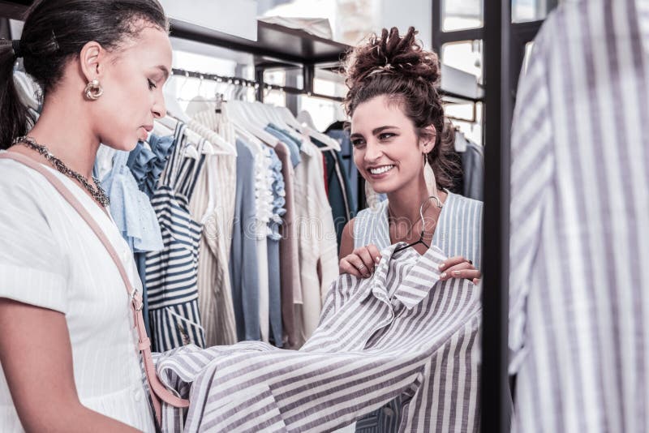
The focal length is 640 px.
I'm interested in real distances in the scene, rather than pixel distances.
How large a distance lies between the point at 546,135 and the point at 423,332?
0.68m

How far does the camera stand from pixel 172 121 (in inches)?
94.5

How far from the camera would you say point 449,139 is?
2.21 m

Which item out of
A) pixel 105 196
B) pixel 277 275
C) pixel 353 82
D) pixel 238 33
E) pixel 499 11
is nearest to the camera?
pixel 499 11

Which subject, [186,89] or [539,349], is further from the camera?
[186,89]

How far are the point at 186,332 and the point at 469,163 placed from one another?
5.77ft

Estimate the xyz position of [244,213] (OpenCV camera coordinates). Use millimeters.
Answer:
(-319, -11, 2549)

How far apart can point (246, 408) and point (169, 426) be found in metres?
0.16

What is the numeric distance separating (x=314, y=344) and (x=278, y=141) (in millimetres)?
1626

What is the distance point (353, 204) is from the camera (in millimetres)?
3033

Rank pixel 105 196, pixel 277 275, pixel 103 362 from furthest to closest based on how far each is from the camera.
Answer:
pixel 277 275 > pixel 105 196 > pixel 103 362

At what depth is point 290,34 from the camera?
2705 mm

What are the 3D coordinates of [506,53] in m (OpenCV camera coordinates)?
(0.16, -0.14, 0.55)

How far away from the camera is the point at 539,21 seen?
0.97 meters

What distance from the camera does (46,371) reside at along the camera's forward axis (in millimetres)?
797

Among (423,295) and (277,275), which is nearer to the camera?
(423,295)

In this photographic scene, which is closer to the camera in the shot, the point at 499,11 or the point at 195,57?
the point at 499,11

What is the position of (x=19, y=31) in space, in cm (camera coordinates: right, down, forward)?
(-98, -60, 205)

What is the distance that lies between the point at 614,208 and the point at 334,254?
232cm

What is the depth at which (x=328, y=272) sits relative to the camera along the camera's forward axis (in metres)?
2.86

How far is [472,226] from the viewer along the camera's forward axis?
5.79 feet

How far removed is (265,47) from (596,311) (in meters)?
2.56

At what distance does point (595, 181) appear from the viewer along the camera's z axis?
1.90ft
